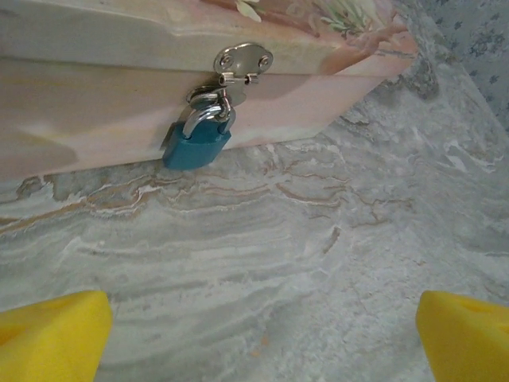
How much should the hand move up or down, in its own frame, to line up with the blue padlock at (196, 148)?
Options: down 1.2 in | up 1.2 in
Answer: up 1.2 in
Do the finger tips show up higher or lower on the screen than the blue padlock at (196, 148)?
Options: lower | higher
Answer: lower
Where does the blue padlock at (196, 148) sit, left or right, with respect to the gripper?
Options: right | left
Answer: left
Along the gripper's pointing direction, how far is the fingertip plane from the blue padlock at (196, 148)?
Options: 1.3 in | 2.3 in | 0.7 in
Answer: 2.3 in
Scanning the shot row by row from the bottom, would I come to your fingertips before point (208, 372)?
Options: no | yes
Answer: no
